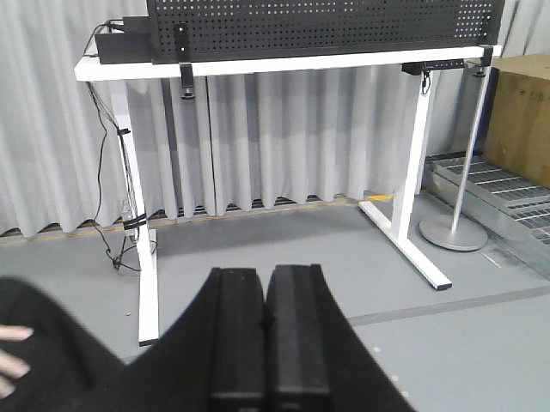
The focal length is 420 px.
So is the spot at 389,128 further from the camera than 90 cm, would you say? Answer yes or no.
Yes
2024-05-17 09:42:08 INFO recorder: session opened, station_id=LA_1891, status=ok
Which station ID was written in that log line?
LA_1891
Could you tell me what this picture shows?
It shows a white-framed desk with a dark perforated panel along its top, standing on a grey floor in front of pale curtains, with dark gripper jaws and part of a person's hand in the foreground.
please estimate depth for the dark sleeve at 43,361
About 44 cm
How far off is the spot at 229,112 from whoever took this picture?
About 184 cm
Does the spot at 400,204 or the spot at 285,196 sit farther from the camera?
The spot at 285,196
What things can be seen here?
There's a white desk, a dark perforated panel, hanging cables, pale curtains, a pole on a round base, a brown cardboard box, a metal rack, dark gripper jaws, and a blurry hand with a dark sleeve.
